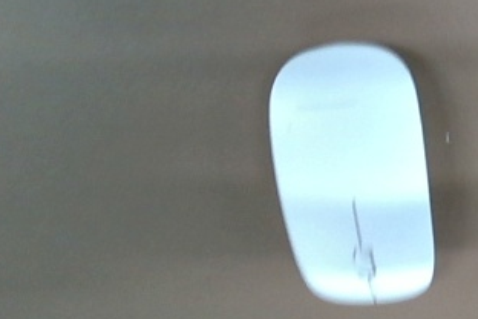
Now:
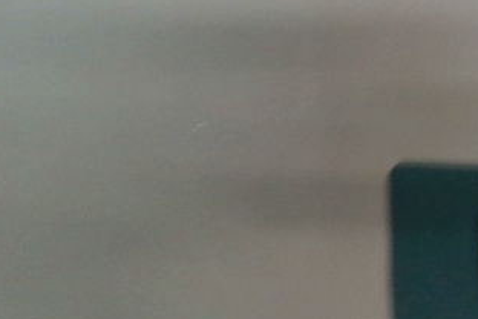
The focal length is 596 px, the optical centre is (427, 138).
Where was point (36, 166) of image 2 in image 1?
[198, 204]
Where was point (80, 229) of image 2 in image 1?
[261, 284]
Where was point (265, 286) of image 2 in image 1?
out of view
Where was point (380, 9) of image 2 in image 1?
out of view
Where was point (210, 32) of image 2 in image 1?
out of view
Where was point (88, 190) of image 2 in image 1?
[275, 233]
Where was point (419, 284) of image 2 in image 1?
out of view
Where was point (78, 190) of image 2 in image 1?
[261, 234]
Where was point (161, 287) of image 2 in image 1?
out of view
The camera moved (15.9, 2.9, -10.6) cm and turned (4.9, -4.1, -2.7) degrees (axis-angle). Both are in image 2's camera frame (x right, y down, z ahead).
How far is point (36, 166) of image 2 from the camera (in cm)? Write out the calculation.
Same point in image 1: (198, 204)
Lens distortion: too large to triangulate
Depth ≈ 36.2 cm
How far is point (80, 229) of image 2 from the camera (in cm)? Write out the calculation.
Same point in image 1: (261, 284)
Lens distortion: small
Corrected for the turn = (261, 284) rotated by (-4.9, 4.1, 2.7) degrees = (295, 329)
Shift in x = 295 - 80 = 215 px
Pixels from centre = 295 - 427 = -132 px
Depth = (focal length * move right - pixels from centre * move ahead) / shift = (596 * 15.9 - (-132) * (-10.6)) / 215 = (9476.4 - 1399.2) / 215 = 8077.2 / 215 = 37.6 cm
